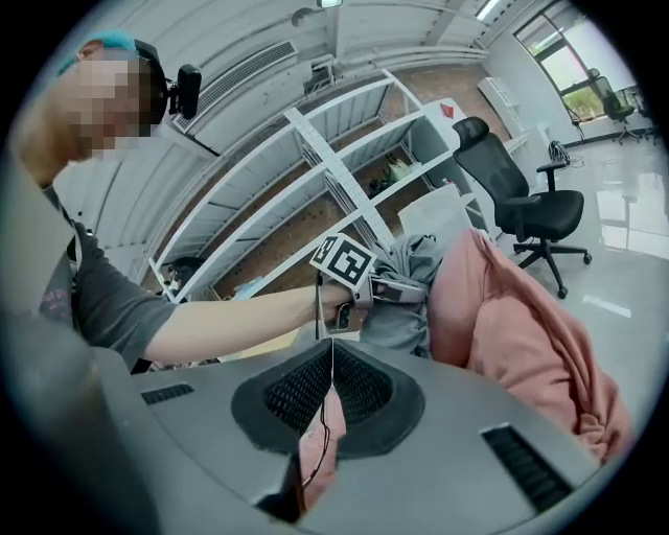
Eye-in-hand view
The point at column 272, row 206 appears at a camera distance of one hundred four centimetres.
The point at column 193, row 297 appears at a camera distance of one hundred fifty-one centimetres.
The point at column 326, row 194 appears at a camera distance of one hundred sixty-five centimetres.
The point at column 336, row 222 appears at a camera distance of one hundred seventy-two centimetres.
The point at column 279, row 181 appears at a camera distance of one hundred fifty-nine centimetres.
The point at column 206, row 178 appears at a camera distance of one hundred fifty centimetres.
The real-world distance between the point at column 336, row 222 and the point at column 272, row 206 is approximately eighty-two centimetres.
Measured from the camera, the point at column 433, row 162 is one hundred five centimetres away.
